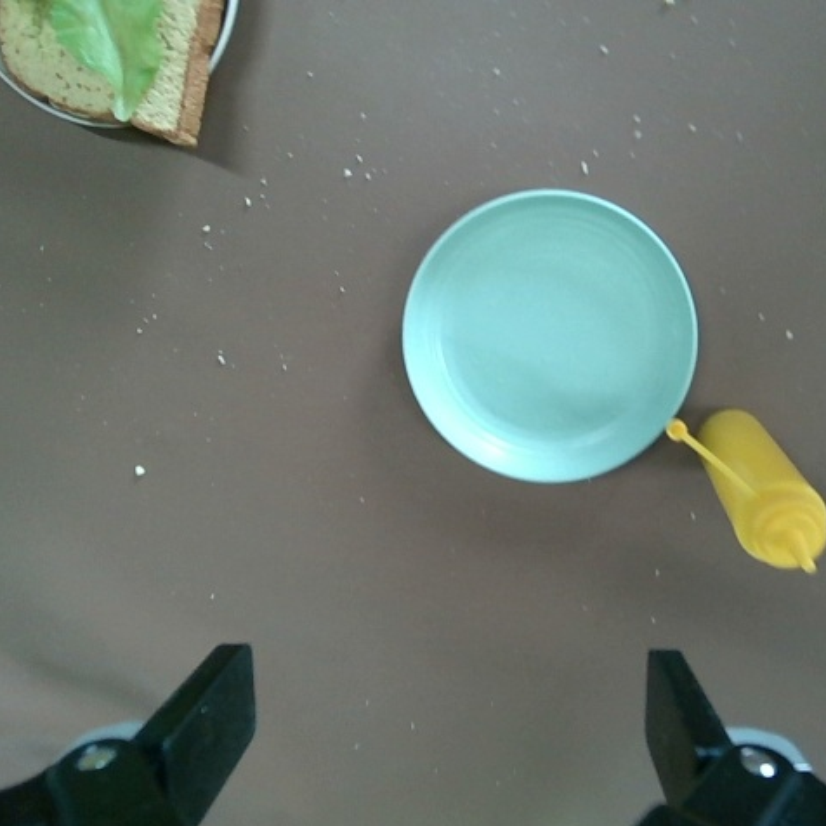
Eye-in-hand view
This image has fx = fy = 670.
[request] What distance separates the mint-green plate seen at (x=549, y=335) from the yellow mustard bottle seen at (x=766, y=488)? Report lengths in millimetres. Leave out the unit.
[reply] 185
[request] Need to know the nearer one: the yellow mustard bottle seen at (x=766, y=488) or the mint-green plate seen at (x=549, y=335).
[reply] yellow mustard bottle
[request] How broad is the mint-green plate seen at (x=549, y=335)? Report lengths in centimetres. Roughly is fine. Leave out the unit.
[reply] 20
